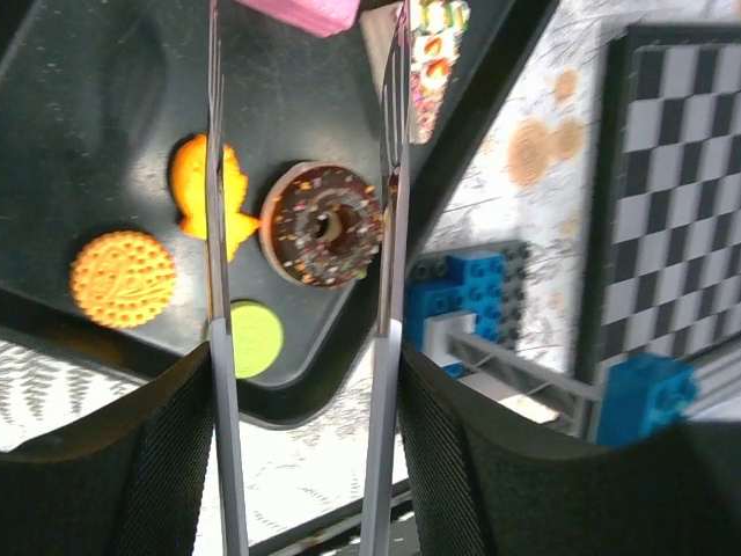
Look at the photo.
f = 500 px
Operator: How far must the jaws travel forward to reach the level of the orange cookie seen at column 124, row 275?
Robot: Around 7.4 cm to go.
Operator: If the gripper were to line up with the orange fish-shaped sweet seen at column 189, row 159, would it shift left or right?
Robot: Left, that's it.
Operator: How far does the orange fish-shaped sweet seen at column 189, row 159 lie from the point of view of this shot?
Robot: It's about 23.2 cm away.
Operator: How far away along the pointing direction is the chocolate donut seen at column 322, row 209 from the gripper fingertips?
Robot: I'd say 11.3 cm.
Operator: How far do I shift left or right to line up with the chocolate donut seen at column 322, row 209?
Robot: 0.5 cm right, roughly.
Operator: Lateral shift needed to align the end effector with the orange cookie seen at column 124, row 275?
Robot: About 8.9 cm left.
